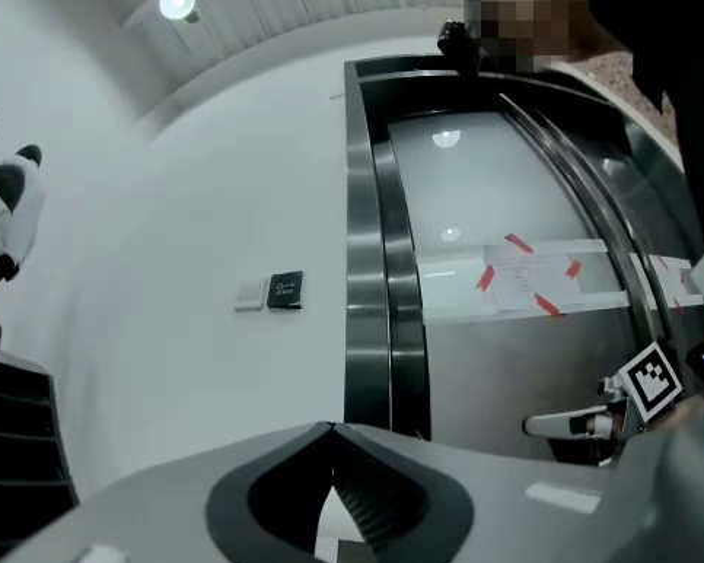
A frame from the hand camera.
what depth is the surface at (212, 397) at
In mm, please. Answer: about 469 millimeters
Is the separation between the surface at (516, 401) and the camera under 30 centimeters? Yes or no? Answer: no
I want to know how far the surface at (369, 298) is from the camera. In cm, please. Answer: about 48.2 centimeters
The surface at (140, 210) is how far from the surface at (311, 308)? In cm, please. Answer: about 154.6 centimeters
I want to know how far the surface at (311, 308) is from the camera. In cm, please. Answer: about 54.7 centimeters
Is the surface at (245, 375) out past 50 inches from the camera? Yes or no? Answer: no
